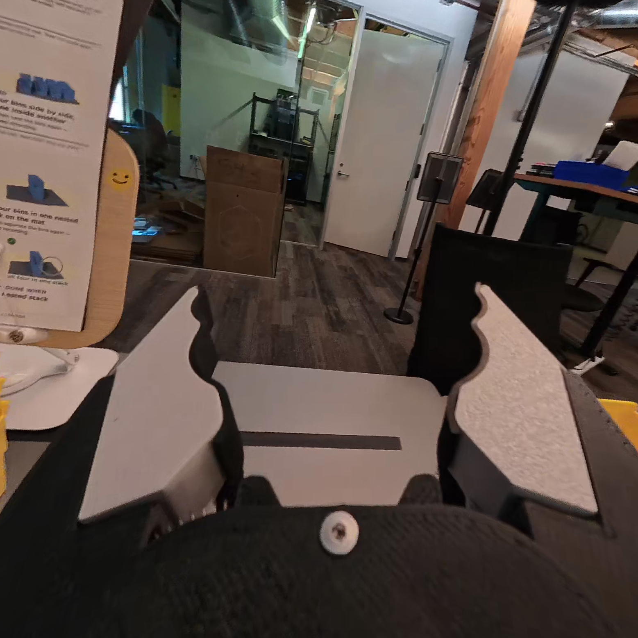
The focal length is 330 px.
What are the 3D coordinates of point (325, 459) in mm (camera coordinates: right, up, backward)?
(12, -185, -447)

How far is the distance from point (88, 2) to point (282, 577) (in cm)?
50.0

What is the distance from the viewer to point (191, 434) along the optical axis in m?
0.073

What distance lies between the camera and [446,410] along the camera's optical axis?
7.4 centimetres

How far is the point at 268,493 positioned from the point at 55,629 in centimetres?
3.1

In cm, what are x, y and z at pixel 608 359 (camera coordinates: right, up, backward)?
(247.4, -33.9, -262.6)

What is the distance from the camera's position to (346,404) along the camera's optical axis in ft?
1.801

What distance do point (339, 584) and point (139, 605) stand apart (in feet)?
0.086

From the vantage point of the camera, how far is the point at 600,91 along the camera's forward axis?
3910 mm

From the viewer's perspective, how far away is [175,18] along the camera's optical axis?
4939mm

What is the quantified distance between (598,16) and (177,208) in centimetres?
400.1

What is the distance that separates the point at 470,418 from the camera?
71 millimetres

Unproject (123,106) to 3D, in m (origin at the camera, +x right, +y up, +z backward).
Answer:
(-2.923, 3.234, -5.104)

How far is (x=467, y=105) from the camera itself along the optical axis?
3736 millimetres

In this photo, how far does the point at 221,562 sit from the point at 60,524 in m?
0.031

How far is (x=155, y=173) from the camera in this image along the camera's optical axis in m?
5.060

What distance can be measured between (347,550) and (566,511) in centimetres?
3.8

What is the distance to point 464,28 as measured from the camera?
309.6 centimetres
